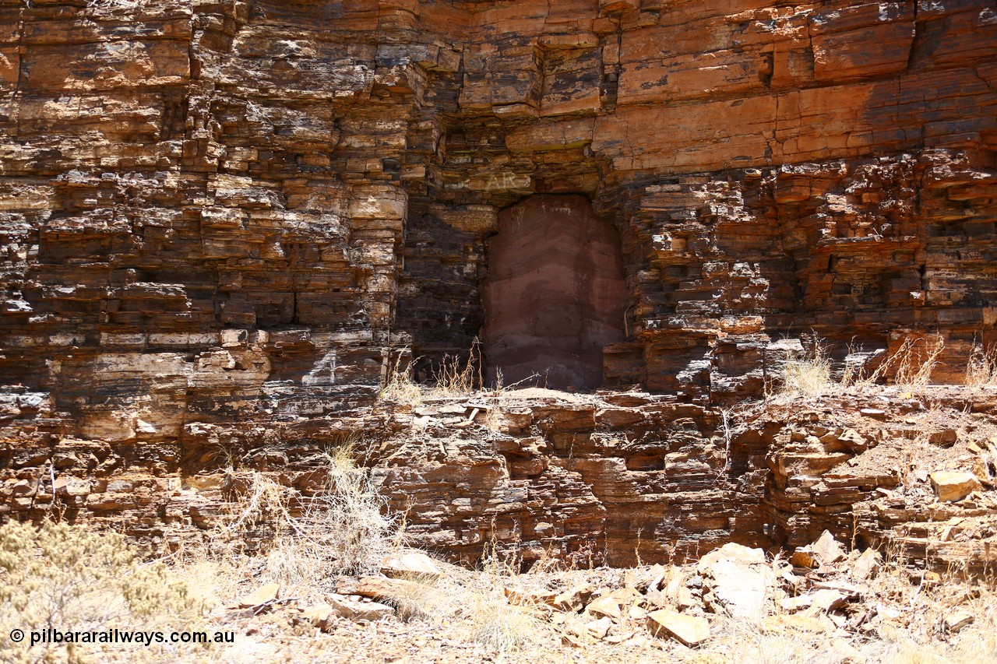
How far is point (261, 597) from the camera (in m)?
6.254
